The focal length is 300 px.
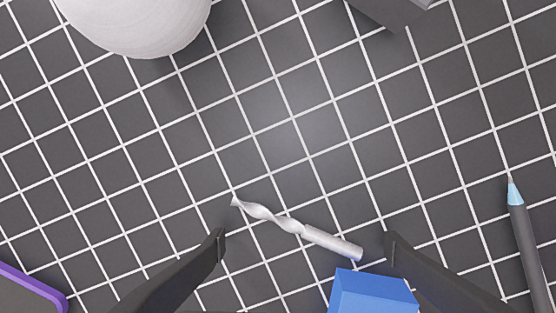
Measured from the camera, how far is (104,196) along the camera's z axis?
18.6 cm

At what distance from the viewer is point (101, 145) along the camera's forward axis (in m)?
0.181

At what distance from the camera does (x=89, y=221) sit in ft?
0.620

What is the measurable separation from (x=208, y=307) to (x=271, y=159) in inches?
4.06

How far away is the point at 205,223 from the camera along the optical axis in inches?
7.26

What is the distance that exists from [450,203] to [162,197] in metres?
0.169

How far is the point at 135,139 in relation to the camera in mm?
179

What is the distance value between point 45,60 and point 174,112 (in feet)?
0.261

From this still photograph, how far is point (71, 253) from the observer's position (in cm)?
19.3

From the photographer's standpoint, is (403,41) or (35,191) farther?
(35,191)

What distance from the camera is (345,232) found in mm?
180

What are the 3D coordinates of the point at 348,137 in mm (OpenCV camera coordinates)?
(40, -11, 172)

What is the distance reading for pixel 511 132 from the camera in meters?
0.166

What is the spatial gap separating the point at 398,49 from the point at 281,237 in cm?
12.5

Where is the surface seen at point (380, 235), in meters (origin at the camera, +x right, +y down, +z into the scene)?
(0.060, 0.046, 0.179)
